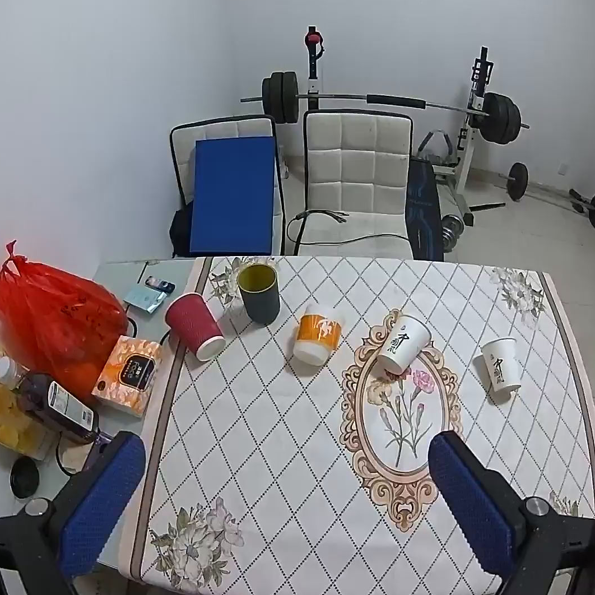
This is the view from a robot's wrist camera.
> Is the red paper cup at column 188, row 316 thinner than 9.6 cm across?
yes
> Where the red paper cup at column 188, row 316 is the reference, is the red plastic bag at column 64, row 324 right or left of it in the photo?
left
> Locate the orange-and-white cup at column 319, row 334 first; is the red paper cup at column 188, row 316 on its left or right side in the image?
left
